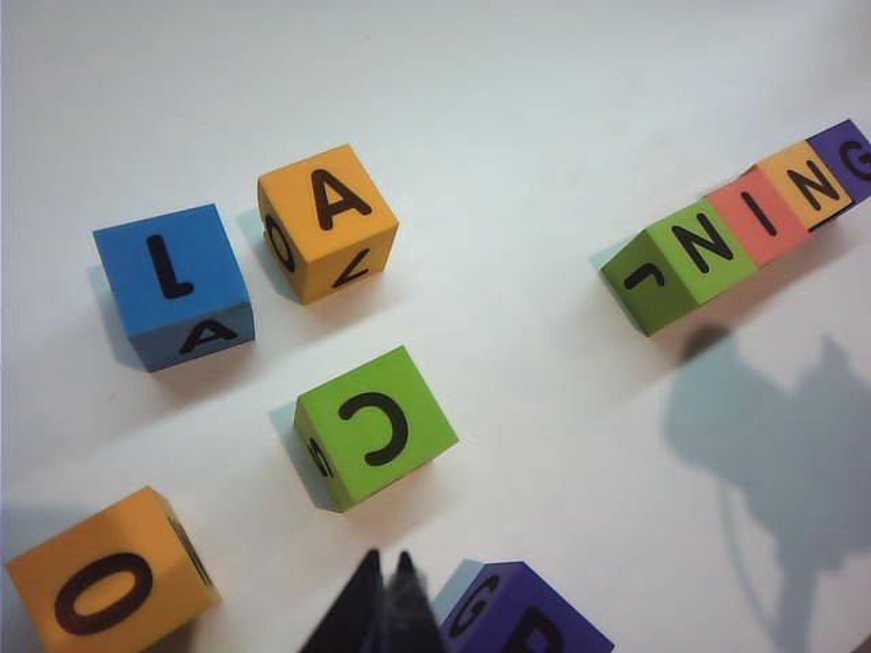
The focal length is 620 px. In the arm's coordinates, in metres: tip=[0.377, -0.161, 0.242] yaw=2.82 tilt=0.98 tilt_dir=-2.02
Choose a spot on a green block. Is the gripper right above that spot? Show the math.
Green block: pixel (370, 425)
Going straight down, the gripper lands at: (333, 613)
Offset right in the image ≈ 0.006 m
Offset up in the image ≈ 0.071 m
Image right, in the arm's axes = (cos(yaw), sin(yaw)) = (cos(2.82), sin(2.82)) = (-0.949, 0.316)
Image up, in the arm's axes = (-sin(yaw), cos(yaw)) = (-0.316, -0.949)
Move = offset right × image right + offset up × image up = 0.006 × (-0.949, 0.316) + 0.071 × (-0.316, -0.949) = (-0.028, -0.065) m
Target = tip + move = (0.377, -0.161) + (-0.028, -0.065) = (0.349, -0.226) m
Length of the move = √((-0.028)² + (-0.065)²) = 0.071 m
Lined up (within 0.02 m)? 0.071 ≥ 0.02, so no
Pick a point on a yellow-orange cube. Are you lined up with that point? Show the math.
Yellow-orange cube: pixel (331, 225)
Going straight down, the gripper lands at: (333, 613)
Offset right in the image ≈ -0.021 m
Offset up in the image ≈ 0.163 m
Image right, in the arm's axes = (cos(yaw), sin(yaw)) = (cos(2.82), sin(2.82)) = (-0.949, 0.316)
Image up, in the arm's axes = (-sin(yaw), cos(yaw)) = (-0.316, -0.949)
Move = offset right × image right + offset up × image up = -0.021 × (-0.949, 0.316) + 0.163 × (-0.316, -0.949) = (-0.032, -0.161) m
Target = tip + move = (0.377, -0.161) + (-0.032, -0.161) = (0.345, -0.322) m
Length of the move = √((-0.032)² + (-0.161)²) = 0.164 m
Lined up (within 0.02 m)? 0.164 ≥ 0.02, so no
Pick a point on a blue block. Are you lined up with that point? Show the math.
Blue block: pixel (170, 265)
Going straight down, the gripper lands at: (333, 613)
Offset right in the image ≈ -0.083 m
Offset up in the image ≈ 0.130 m
Image right, in the arm's axes = (cos(yaw), sin(yaw)) = (cos(2.82), sin(2.82)) = (-0.949, 0.316)
Image up, in the arm's axes = (-sin(yaw), cos(yaw)) = (-0.316, -0.949)
Move = offset right × image right + offset up × image up = -0.083 × (-0.949, 0.316) + 0.130 × (-0.316, -0.949) = (0.038, -0.150) m
Target = tip + move = (0.377, -0.161) + (0.038, -0.150) = (0.415, -0.311) m
Length of the move = √(0.038² + (-0.150)²) = 0.155 m
Lined up (within 0.02 m)? 0.155 ≥ 0.02, so no
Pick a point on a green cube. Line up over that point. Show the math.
Green cube: pixel (687, 257)
Going straight down, the gripper lands at: (333, 613)
Offset right in the image ≈ 0.170 m
Offset up in the image ≈ 0.178 m
Image right, in the arm's axes = (cos(yaw), sin(yaw)) = (cos(2.82), sin(2.82)) = (-0.949, 0.316)
Image up, in the arm's axes = (-sin(yaw), cos(yaw)) = (-0.316, -0.949)
Move = offset right × image right + offset up × image up = 0.170 × (-0.949, 0.316) + 0.178 × (-0.316, -0.949) = (-0.218, -0.115) m
Target = tip + move = (0.377, -0.161) + (-0.218, -0.115) = (0.159, -0.276) m
Length of the move = √((-0.218)² + (-0.115)²) = 0.246 m
Lined up already (within 0.02 m)? 0.246 ≥ 0.02, so no
